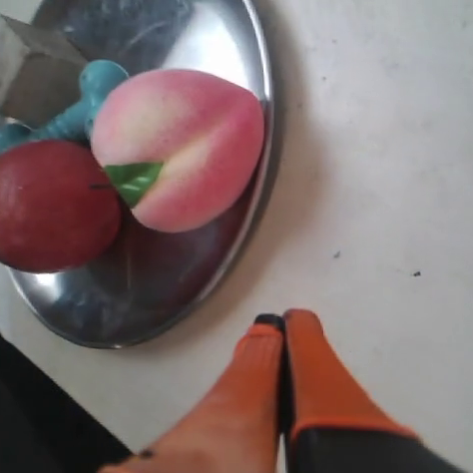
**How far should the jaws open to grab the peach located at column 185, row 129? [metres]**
0.07 m.

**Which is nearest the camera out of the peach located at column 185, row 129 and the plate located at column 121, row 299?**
The peach.

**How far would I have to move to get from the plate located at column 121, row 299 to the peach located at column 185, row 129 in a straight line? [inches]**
5 in.

